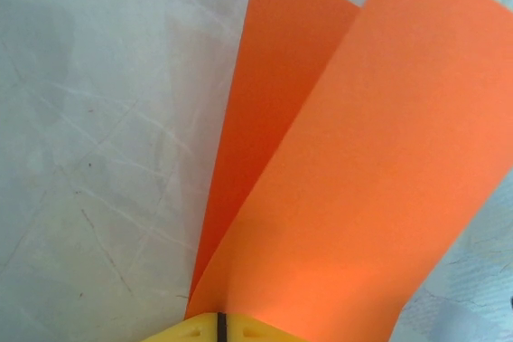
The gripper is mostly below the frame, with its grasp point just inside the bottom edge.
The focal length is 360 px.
Q1. How far forward of the tool tip is the orange paper at pixel x=396, y=147, along the tool axis, in cm?
A1. 4.0 centimeters.

Q2. How far should the end effector advance along its axis to be level with the orange strip at pixel x=298, y=22, in cm?
A2. 2.0 centimeters.

Q3. How far is the orange paper at pixel x=396, y=147 laterally from where the fingertips are, in cm?
A3. Right by 5.5 centimeters.

Q4. Checking alignment with the orange strip at pixel x=298, y=22: does the arm go left or right?
A4. Right.

Q5. Which way, up or down in the wrist camera picture, should the jaws move so they point straight at the orange strip at pixel x=298, y=22?
A5. Up.

